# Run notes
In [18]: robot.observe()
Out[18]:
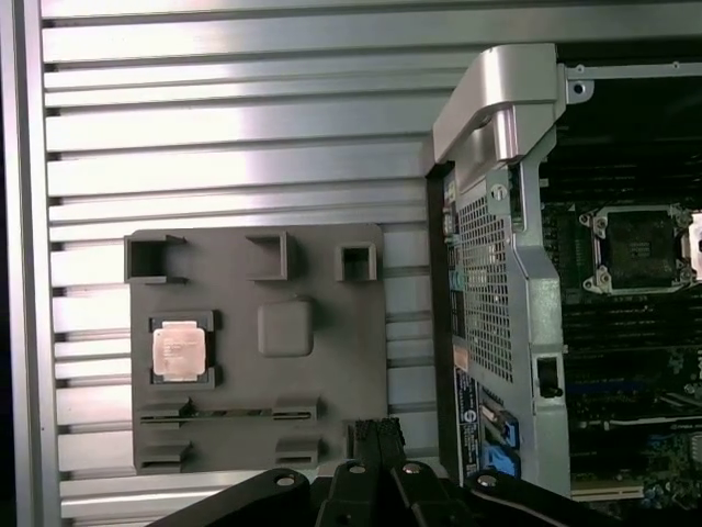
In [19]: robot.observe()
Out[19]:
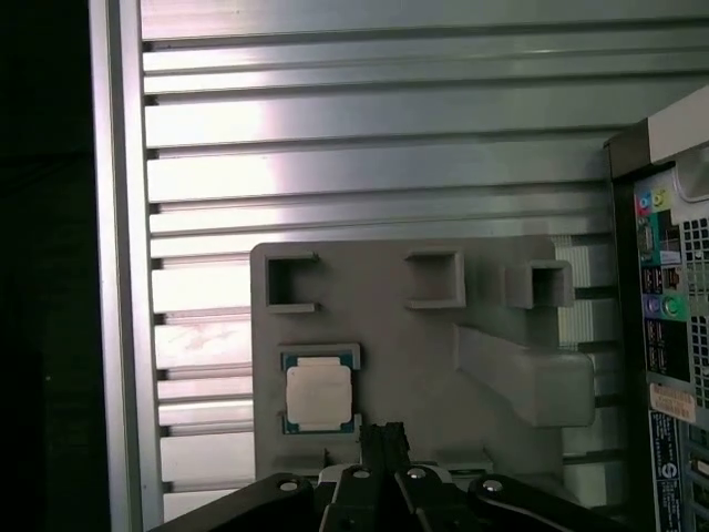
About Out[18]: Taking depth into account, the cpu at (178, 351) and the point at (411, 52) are 13.0 inches apart.
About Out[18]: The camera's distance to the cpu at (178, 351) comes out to 14.0 inches.
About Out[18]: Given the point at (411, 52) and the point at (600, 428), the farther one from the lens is the point at (411, 52).
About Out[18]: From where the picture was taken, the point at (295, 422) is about 14.6 inches away.
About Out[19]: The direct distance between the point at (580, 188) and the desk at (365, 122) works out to 6.5 inches.
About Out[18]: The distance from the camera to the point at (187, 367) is 14.0 inches.
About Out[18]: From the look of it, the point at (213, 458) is 14.5 inches from the camera.
